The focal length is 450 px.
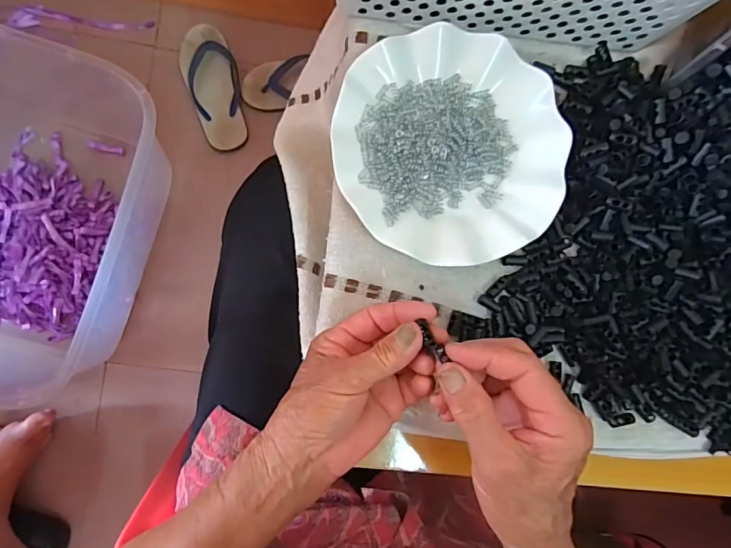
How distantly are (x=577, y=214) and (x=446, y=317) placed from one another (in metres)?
0.14

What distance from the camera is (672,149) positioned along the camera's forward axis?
368mm

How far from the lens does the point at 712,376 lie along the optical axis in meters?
0.39

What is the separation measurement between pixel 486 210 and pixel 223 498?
11.30 inches

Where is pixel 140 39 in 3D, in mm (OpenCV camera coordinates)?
(-422, -436, 812)

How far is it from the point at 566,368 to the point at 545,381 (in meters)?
0.13

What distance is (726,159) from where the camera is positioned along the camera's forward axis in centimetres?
36.5

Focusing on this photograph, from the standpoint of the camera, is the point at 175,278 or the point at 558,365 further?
the point at 175,278

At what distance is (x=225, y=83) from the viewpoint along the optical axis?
82.3cm

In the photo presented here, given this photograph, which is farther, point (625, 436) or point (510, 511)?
point (625, 436)

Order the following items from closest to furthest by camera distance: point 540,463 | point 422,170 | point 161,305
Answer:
point 540,463 → point 422,170 → point 161,305

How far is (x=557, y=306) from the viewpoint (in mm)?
372

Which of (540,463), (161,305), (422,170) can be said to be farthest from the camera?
(161,305)

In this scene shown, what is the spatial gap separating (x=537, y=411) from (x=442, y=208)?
17.3 centimetres

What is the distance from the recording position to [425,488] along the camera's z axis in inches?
16.86

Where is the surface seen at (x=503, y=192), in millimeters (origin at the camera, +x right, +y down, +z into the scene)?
(109, -65, 377)

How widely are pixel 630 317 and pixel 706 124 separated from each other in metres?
0.15

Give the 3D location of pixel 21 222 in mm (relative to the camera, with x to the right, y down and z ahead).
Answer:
(-588, -88, 711)

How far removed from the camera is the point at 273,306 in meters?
0.41

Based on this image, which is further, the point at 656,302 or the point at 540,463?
the point at 656,302

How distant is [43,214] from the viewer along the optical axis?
717 mm

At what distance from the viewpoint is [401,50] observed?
1.188ft

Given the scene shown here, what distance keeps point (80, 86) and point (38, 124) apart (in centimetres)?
11.4
